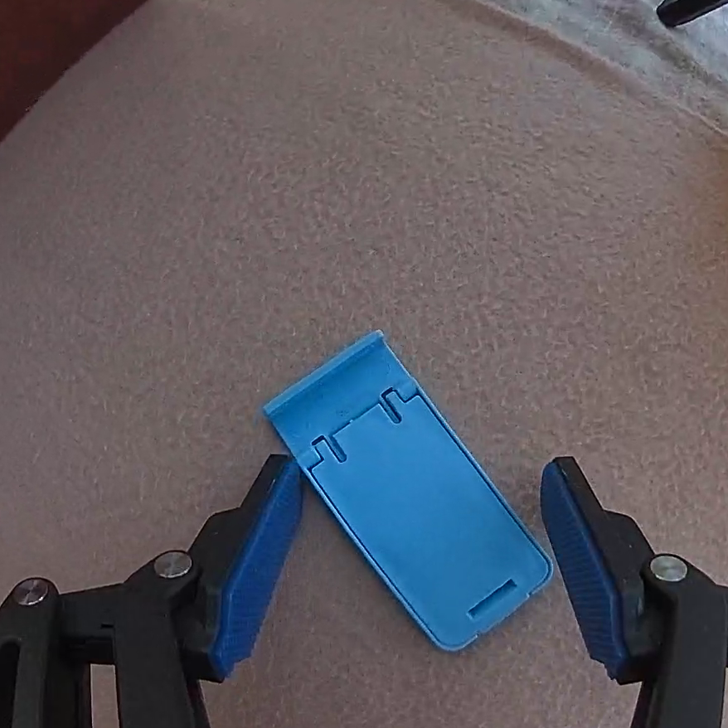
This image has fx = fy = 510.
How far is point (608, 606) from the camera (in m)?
0.070
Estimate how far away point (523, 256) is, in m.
0.145
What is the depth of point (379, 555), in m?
0.114
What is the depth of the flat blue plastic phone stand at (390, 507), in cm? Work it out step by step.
Real size ≈ 3.7 cm
Opposite edges: (349, 539), (468, 449)
Apparent size = √((468 − 349)² + (539 − 449)²) = 149 px
Distance = focal length × real size / apparent size = 510 × 3.7 / 149 = 12.7 cm
